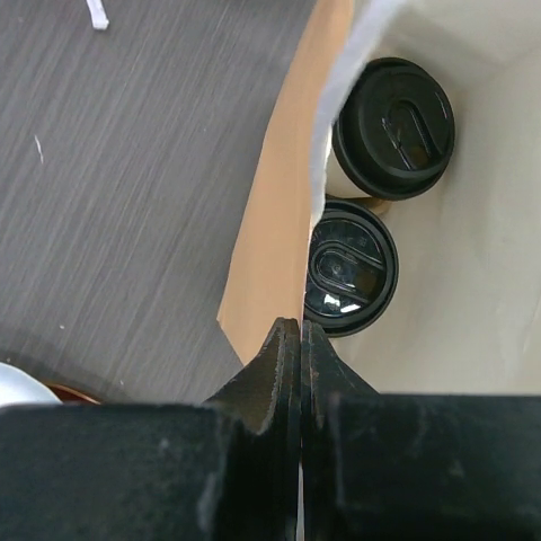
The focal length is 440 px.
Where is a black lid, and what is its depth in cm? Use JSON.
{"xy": [393, 130], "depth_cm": 25.9}
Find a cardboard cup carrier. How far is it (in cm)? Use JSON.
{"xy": [529, 253], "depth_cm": 18.7}
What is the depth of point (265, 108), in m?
0.399
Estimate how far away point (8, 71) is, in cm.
38.4
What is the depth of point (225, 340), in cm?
40.4
